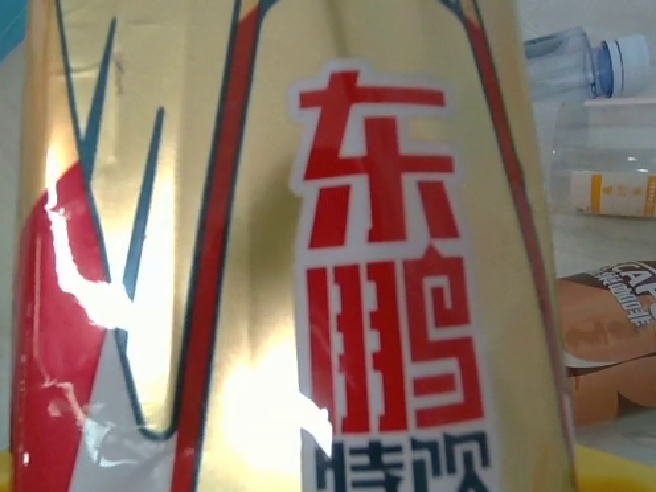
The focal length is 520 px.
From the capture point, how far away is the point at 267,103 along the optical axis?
0.061 metres

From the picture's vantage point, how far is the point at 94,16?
61 millimetres

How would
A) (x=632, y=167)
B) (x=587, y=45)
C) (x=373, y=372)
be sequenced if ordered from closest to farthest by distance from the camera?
(x=373, y=372)
(x=632, y=167)
(x=587, y=45)

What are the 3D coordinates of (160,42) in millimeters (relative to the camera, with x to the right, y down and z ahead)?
(-20, -24, 61)

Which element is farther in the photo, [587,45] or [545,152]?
[587,45]

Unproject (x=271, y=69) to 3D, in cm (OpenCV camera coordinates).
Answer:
(-0.7, -2.1, 6.2)

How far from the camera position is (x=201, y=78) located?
0.061 metres

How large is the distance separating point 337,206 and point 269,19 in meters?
0.025

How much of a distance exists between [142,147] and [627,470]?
0.076 m

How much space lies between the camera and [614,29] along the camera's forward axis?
0.381 meters

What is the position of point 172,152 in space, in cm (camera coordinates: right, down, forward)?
(-1.8, -1.1, 5.9)

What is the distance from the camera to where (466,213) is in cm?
6.2

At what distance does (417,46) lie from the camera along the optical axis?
0.212 feet

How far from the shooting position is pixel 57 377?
5.3cm

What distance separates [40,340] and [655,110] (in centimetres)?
28.1

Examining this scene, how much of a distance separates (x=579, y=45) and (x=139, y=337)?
1.084 ft

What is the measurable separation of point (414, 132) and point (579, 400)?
0.173 metres

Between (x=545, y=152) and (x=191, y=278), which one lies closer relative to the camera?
(x=191, y=278)

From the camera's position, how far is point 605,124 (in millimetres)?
261

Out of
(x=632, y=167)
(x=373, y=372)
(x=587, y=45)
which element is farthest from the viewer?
(x=587, y=45)

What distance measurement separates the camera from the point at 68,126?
0.190 ft

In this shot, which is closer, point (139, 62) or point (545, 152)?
point (139, 62)

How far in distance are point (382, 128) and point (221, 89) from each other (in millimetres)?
20
